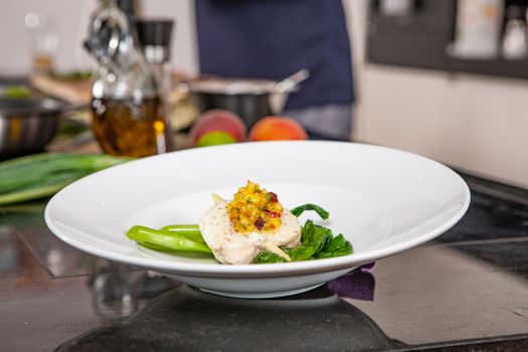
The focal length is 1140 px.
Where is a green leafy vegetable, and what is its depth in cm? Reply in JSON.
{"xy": [197, 244], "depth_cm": 74.3}
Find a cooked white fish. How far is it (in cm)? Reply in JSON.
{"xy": [245, 241], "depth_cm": 71.8}
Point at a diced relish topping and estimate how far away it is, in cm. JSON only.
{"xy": [254, 209], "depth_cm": 72.2}
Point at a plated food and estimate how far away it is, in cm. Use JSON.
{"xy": [296, 174], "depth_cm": 84.4}
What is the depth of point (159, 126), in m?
1.137
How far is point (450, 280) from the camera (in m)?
0.751
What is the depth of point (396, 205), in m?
0.761
